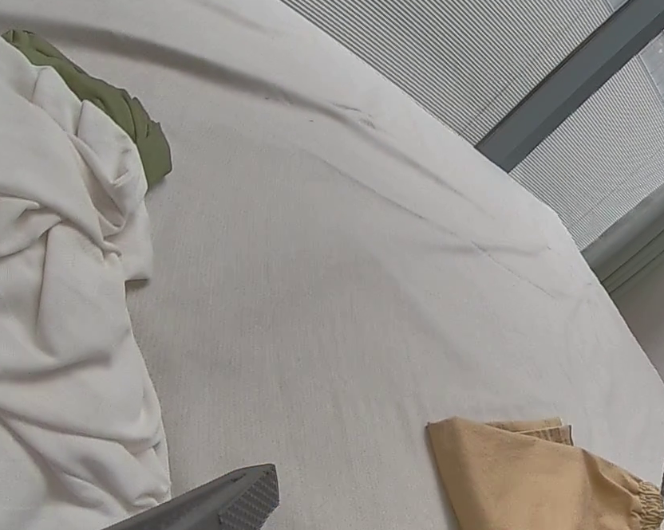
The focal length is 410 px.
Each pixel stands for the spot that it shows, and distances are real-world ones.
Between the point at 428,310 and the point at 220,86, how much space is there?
1.077ft

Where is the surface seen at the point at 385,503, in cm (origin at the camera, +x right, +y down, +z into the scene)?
(2.6, 14.9, 23.8)

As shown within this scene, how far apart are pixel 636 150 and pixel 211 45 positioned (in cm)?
157.0

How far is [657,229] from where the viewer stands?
142.8 centimetres

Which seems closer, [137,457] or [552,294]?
[137,457]

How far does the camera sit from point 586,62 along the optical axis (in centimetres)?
110.2

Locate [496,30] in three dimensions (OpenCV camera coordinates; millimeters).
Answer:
(474, -745, 1110)

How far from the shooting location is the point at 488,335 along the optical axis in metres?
0.451

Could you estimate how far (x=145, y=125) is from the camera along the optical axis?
28.7 centimetres

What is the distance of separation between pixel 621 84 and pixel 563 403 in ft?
4.146

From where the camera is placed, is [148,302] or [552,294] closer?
[148,302]

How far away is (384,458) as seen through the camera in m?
0.262

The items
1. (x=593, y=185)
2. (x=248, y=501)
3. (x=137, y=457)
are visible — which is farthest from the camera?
(x=593, y=185)

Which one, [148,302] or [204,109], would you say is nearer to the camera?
[148,302]

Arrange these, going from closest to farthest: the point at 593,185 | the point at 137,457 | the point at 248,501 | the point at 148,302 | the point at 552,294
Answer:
the point at 248,501, the point at 137,457, the point at 148,302, the point at 552,294, the point at 593,185

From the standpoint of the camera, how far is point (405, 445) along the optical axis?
280 millimetres

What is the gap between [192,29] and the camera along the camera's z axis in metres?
0.477

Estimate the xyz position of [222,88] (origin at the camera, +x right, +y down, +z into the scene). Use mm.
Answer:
(-127, -189, 442)

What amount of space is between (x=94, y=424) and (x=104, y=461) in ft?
0.051

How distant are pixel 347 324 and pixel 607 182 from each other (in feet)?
5.145

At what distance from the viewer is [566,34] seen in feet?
3.650

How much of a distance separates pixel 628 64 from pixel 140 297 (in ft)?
5.014

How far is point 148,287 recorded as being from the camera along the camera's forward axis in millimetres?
247
